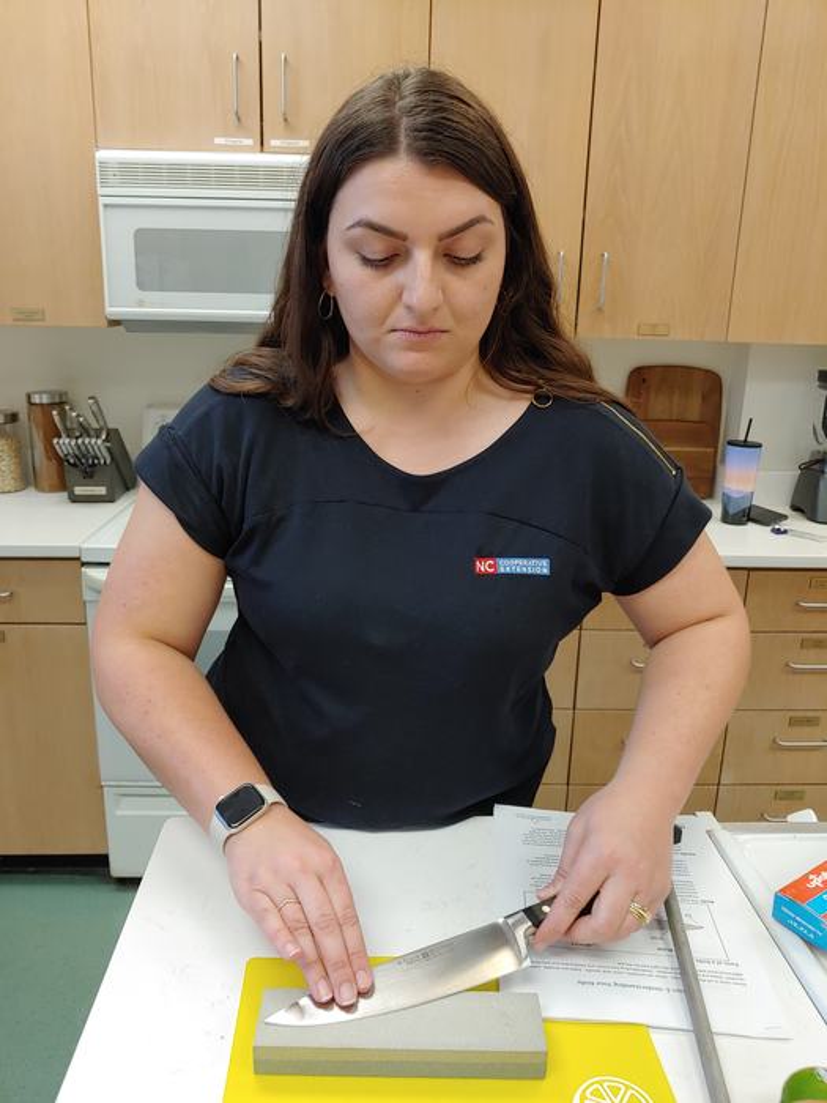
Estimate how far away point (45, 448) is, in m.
2.229
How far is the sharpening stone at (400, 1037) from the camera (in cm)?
57.6
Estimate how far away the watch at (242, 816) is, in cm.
75.0
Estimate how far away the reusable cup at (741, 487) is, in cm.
208.9
